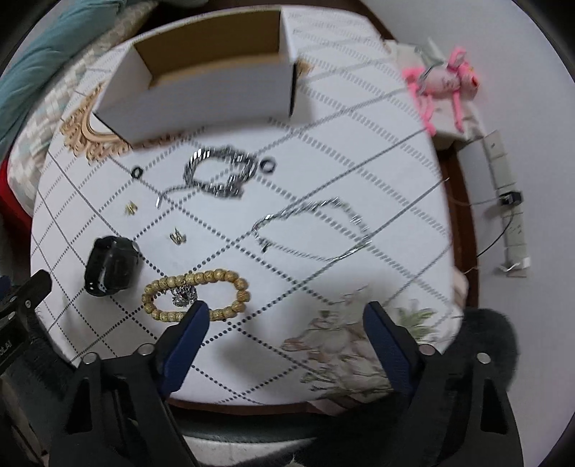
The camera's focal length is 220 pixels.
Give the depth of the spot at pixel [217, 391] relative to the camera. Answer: 162 mm.
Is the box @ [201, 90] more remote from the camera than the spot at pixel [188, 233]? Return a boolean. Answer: False
